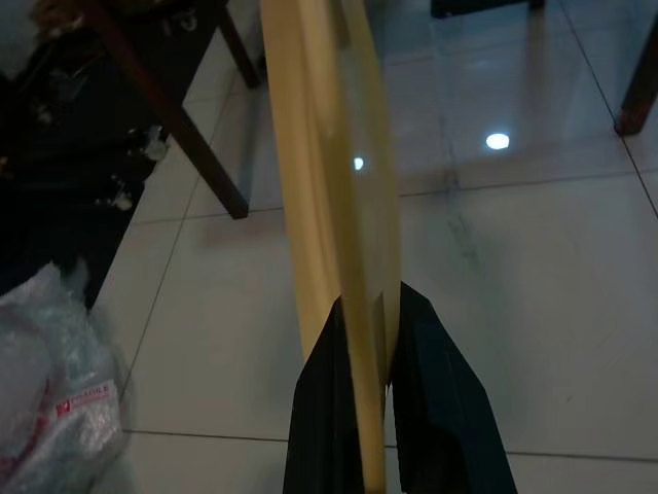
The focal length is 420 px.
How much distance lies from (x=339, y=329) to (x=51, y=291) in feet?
3.704

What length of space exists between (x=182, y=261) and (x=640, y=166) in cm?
97.5

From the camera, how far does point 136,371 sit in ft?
2.791

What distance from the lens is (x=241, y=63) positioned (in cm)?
122.5

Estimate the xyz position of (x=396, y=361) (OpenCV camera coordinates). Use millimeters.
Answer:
(13, 23, 79)

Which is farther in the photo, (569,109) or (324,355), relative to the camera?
(569,109)

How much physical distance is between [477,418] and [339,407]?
0.022 meters

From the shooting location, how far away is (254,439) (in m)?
0.704

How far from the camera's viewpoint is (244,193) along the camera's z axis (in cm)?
103.6

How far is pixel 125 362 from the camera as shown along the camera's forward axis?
867 millimetres

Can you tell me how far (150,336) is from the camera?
888 mm

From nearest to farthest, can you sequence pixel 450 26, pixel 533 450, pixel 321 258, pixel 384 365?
pixel 384 365 → pixel 321 258 → pixel 533 450 → pixel 450 26

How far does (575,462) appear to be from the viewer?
1.848 ft

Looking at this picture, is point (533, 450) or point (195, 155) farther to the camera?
point (195, 155)

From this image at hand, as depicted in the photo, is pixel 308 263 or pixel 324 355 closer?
pixel 324 355

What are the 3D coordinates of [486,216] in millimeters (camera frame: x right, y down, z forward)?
(312, -48, 821)

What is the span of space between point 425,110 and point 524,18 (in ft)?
1.292

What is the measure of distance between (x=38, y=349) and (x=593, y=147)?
116.8 centimetres

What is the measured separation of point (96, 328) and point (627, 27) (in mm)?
1410

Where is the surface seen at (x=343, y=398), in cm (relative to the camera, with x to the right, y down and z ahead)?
(0.2, 2.6, 6.8)

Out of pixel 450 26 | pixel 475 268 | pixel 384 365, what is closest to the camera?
pixel 384 365

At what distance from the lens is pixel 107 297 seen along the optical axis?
97.8 centimetres

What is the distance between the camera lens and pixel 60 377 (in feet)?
2.680
